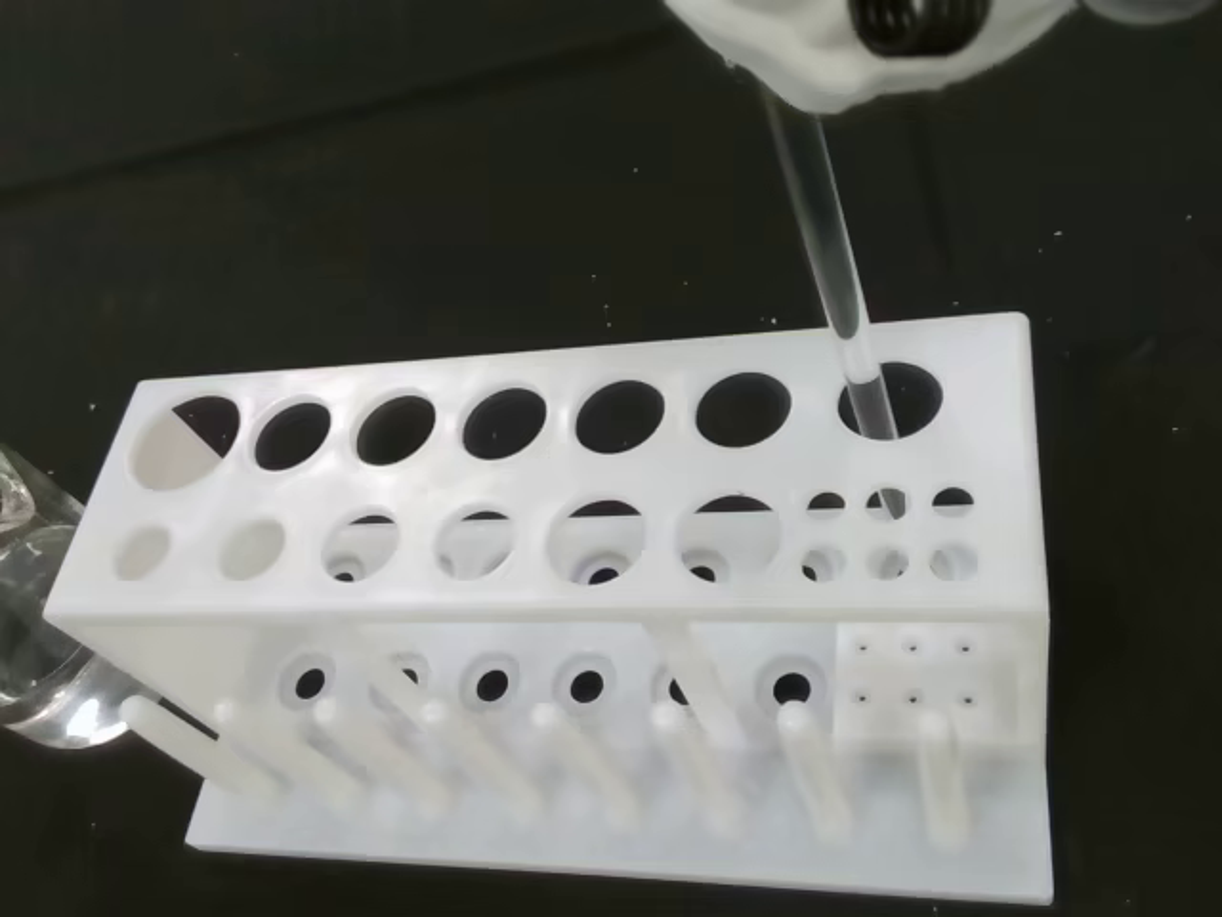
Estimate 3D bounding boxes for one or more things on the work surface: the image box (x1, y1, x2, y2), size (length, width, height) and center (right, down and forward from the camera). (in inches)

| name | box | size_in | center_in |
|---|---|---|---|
| white test tube rack | [48, 315, 1052, 902] | [9.0, 5.9, 3.7] | [-0.4, 0.9, 12.1] |

